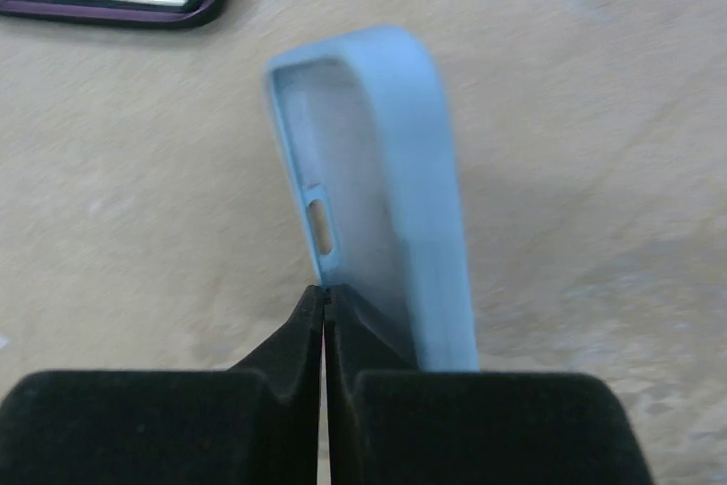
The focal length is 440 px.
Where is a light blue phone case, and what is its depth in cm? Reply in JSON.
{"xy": [353, 86], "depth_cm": 12.5}
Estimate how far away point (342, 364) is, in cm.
8.2
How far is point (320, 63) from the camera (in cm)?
12.0
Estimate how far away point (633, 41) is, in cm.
12.5
